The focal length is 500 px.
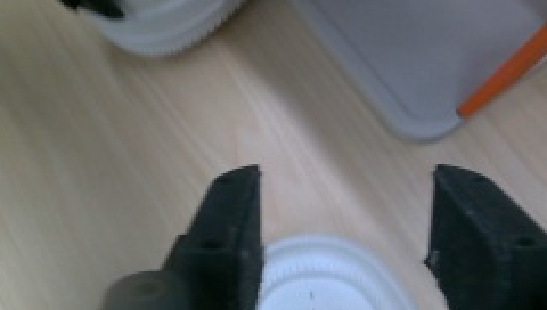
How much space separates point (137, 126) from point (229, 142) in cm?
5.7

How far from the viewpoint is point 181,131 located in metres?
0.30

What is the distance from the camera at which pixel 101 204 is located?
0.29 meters

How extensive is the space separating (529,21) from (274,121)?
0.529ft

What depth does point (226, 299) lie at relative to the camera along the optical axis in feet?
0.25

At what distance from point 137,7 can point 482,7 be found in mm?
196

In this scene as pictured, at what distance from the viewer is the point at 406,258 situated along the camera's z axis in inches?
10.16

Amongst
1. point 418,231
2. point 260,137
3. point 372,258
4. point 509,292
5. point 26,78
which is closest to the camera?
point 509,292

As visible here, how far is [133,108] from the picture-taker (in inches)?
12.05

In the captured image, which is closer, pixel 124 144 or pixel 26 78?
pixel 124 144

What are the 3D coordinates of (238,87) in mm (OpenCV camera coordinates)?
(-21, -40, 301)

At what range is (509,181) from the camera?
0.26 m

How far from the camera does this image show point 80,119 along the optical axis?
0.31 metres

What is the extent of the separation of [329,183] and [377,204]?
2.9 centimetres

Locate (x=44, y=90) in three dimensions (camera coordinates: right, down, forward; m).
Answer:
(-0.142, -0.040, 0.318)

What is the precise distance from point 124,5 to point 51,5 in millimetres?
108

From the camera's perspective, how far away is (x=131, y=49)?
0.29 m

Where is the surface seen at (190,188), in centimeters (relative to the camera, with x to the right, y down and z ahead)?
(-4.7, 1.9, 28.6)

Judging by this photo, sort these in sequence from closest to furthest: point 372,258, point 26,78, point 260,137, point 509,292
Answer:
point 509,292 → point 372,258 → point 260,137 → point 26,78

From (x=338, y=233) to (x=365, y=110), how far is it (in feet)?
0.24

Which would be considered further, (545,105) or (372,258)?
(545,105)

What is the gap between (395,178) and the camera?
10.70 inches

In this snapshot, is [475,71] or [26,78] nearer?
[475,71]
